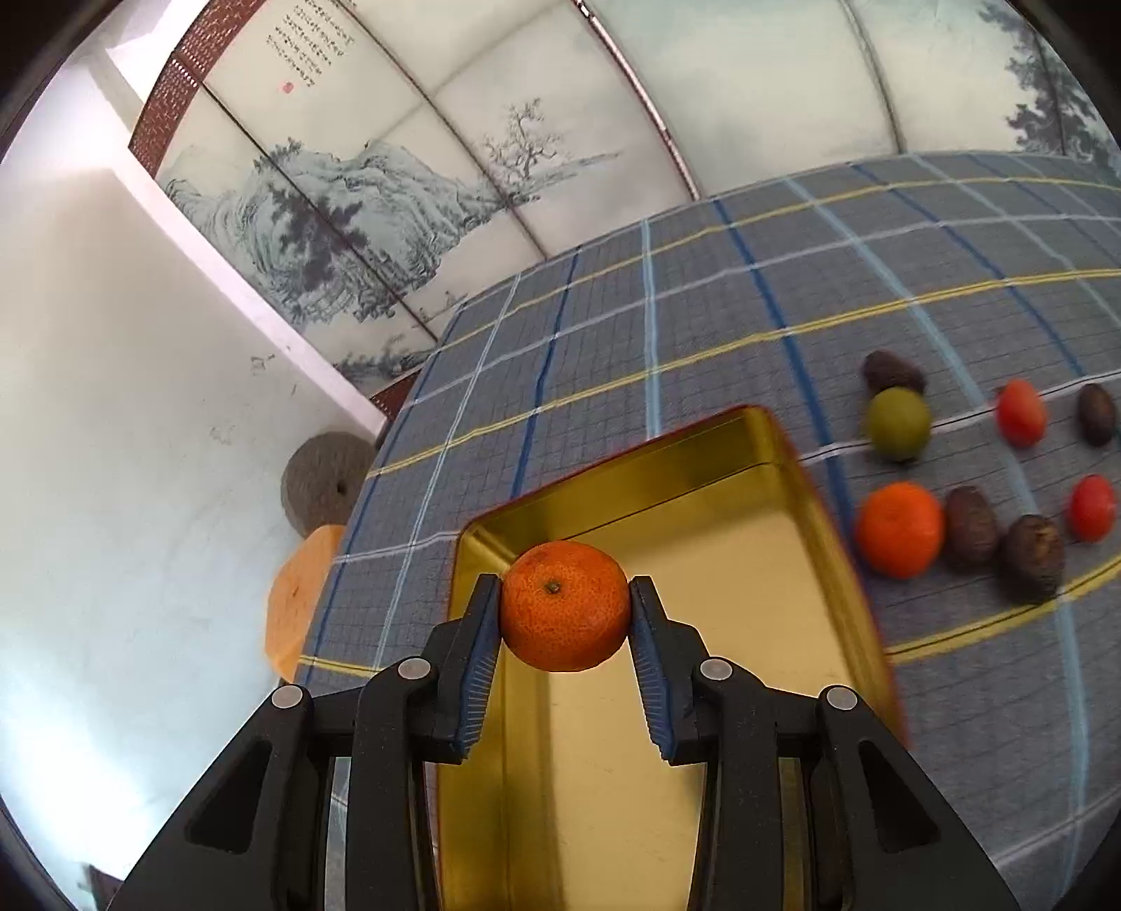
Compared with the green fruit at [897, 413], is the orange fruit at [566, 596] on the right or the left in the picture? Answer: left
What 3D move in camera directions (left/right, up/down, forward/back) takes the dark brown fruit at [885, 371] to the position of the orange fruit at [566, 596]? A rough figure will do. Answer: left: 16cm, down: 8cm, back: 7cm
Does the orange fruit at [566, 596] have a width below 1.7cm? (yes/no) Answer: no
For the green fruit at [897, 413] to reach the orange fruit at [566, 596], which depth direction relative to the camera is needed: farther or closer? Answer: closer
